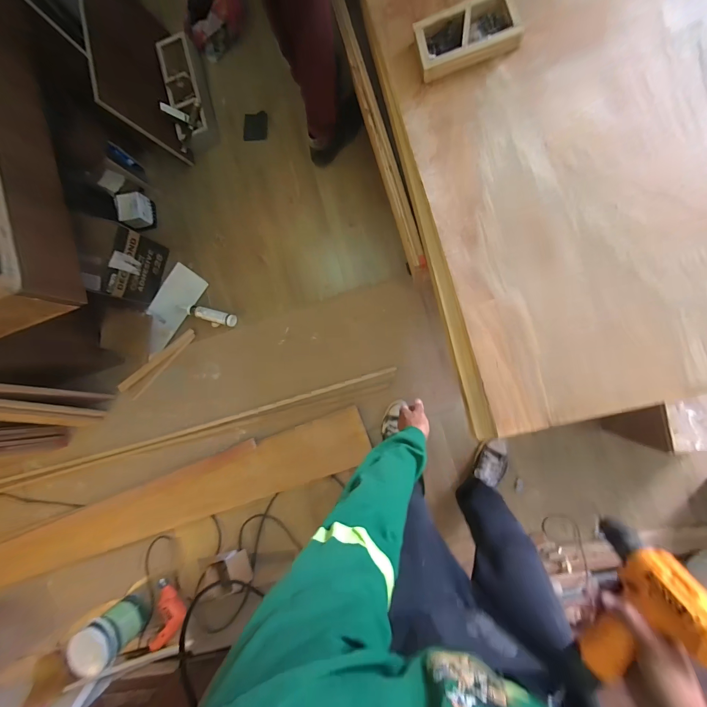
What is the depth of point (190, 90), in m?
1.279
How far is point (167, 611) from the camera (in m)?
1.389
